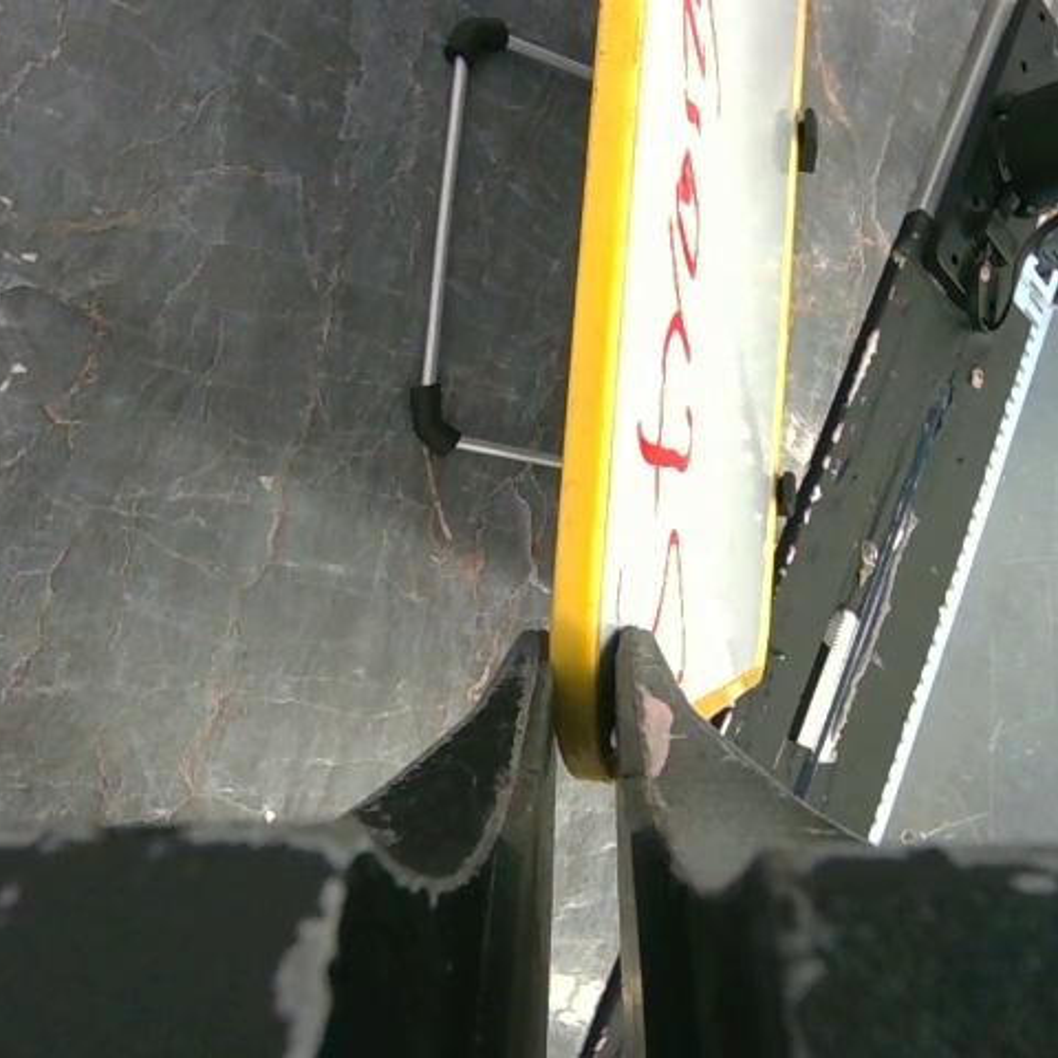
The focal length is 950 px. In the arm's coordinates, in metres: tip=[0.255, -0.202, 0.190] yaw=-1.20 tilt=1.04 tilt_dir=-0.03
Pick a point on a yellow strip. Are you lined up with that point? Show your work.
Yellow strip: pixel (585, 439)
Spot straight below the gripper: (273, 608)
Offset right in the picture ≈ -0.011 m (as if seen from straight overhead; perspective puts the point's pixel right of the landing spot)
Offset up in the picture ≈ 0.031 m
Picture right, in the arm's axes = (cos(yaw), sin(yaw)) = (cos(-1.20), sin(-1.20)) = (0.362, -0.932)
Picture up, in the arm's axes = (-sin(yaw), cos(yaw)) = (0.932, 0.362)
Move = offset right × picture right + offset up × picture up = -0.011 × (0.362, -0.932) + 0.031 × (0.932, 0.362) = (0.025, 0.021) m
Target = tip + move = (0.255, -0.202) + (0.025, 0.021) = (0.280, -0.181) m
Length of the move = √(0.025² + 0.021²) = 0.033 m
Lined up (within 0.02 m)? 0.033 ≥ 0.02, so no
